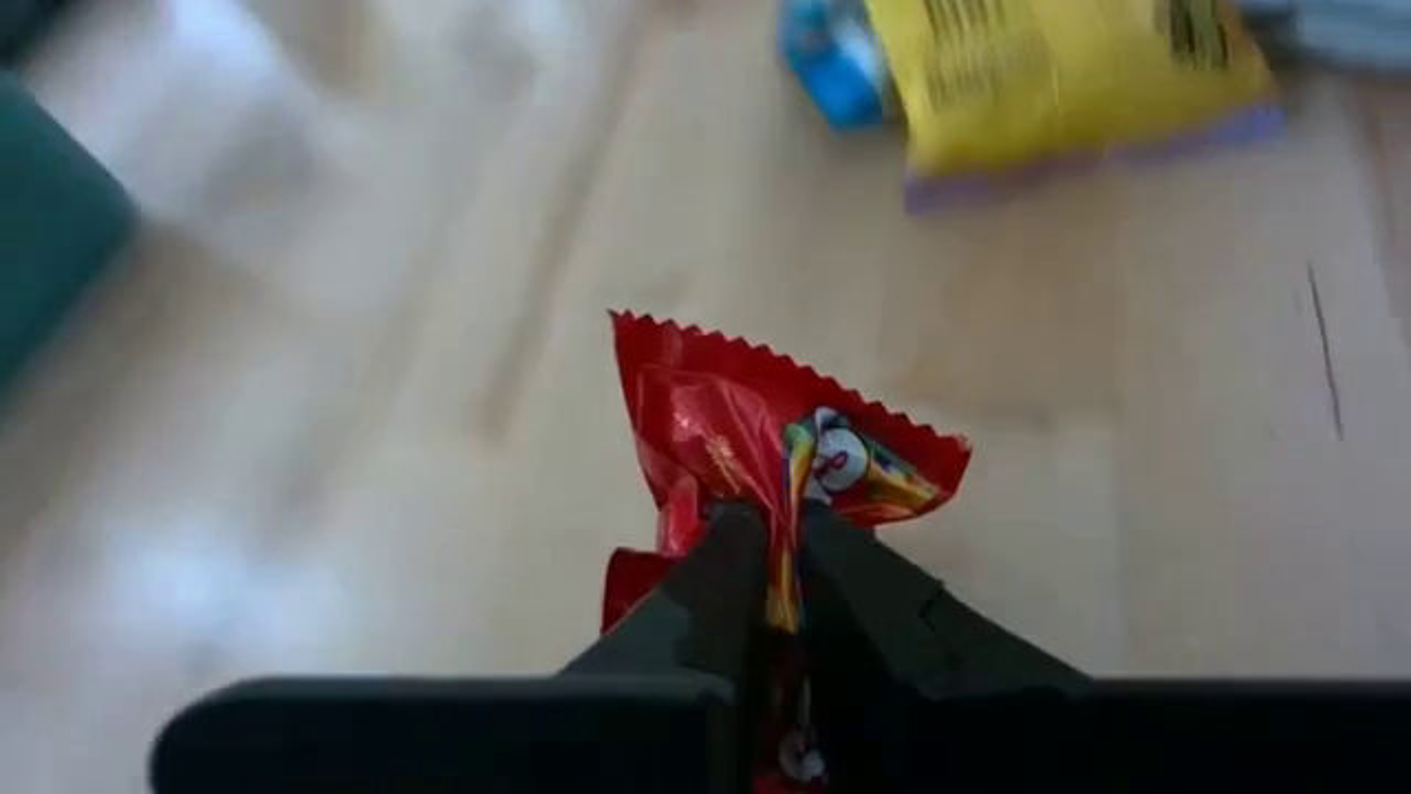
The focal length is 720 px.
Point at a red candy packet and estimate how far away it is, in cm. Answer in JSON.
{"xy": [757, 433], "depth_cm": 11.0}
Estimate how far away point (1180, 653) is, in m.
0.112
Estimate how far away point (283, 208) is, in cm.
25.8
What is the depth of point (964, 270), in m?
0.159
